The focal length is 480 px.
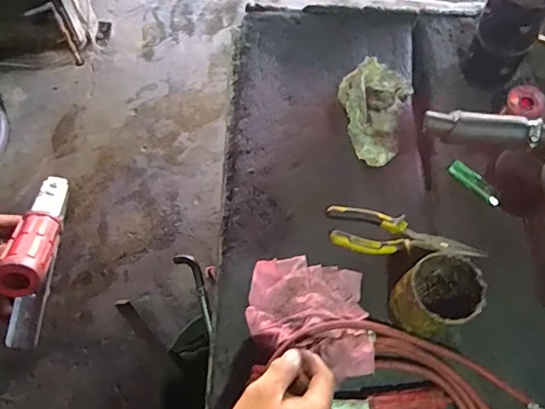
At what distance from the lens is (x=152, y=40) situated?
186.3cm

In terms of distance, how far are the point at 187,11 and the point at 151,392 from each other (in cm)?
143.0

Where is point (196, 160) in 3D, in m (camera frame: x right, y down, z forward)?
(-0.259, -0.151, 1.649)

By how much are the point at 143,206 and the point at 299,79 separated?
965 millimetres

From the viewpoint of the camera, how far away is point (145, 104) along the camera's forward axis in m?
1.741

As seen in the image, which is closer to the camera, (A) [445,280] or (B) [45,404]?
(A) [445,280]

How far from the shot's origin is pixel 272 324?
58.6 centimetres

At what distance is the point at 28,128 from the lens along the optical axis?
5.555 ft

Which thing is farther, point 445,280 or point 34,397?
point 34,397

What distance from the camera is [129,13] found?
1924mm

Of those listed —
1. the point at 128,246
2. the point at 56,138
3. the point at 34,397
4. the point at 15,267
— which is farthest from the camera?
the point at 56,138

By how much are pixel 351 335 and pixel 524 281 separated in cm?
24.4

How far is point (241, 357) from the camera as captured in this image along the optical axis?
57.6 cm

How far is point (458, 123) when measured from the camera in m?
0.429

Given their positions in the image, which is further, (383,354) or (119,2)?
(119,2)

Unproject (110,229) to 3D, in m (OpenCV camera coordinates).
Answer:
(-0.517, 0.079, 1.535)

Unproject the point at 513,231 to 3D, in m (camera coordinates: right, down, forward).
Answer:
(0.319, 0.036, 0.639)

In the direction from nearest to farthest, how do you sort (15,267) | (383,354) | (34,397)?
(15,267)
(383,354)
(34,397)

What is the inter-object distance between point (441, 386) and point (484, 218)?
23.6 cm

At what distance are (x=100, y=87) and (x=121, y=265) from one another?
685mm

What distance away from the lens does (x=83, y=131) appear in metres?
1.671

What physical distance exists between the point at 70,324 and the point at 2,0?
111.0 cm

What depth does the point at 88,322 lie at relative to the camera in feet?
4.650
